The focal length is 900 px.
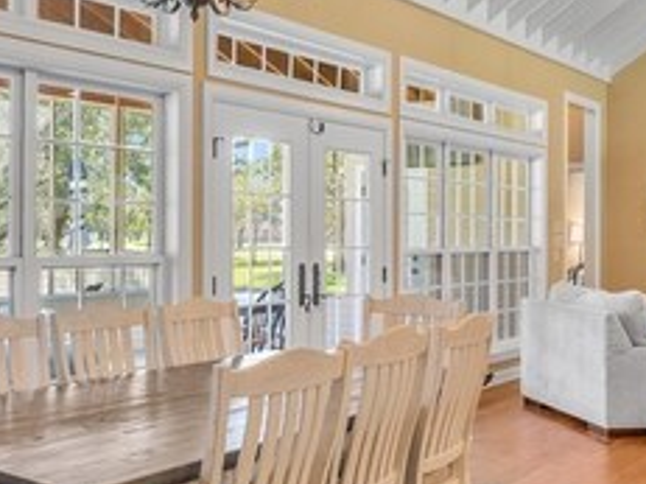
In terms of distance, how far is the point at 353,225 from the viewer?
6201 millimetres

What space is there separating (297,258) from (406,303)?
1.60 meters

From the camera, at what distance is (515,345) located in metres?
8.10

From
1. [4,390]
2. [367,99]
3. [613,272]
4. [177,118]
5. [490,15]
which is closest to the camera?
[4,390]

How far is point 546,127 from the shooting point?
8.85 m

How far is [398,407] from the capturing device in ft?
9.09

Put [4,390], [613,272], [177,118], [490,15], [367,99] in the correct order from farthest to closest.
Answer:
[613,272]
[490,15]
[367,99]
[177,118]
[4,390]

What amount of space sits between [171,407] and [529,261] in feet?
20.5

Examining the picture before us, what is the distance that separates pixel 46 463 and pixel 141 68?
2.64 metres

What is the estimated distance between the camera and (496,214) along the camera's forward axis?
802 centimetres

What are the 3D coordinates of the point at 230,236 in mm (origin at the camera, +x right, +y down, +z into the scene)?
(-529, -32, 5036)

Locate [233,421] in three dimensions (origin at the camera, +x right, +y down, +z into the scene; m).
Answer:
(-0.27, 0.52, 2.64)

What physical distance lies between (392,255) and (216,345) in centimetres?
279

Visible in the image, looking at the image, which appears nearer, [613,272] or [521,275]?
[521,275]

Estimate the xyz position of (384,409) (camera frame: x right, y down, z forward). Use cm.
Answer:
(17, 49, 270)

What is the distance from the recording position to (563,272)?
9.30 meters

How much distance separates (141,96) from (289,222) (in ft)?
4.54

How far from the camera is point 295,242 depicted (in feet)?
18.3

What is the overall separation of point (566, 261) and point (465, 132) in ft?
8.46

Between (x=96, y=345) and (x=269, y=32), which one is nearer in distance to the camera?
(x=96, y=345)

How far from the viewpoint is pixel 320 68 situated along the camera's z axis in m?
5.89

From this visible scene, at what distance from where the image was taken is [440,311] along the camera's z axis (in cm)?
406

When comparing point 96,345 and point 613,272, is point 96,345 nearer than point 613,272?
Yes
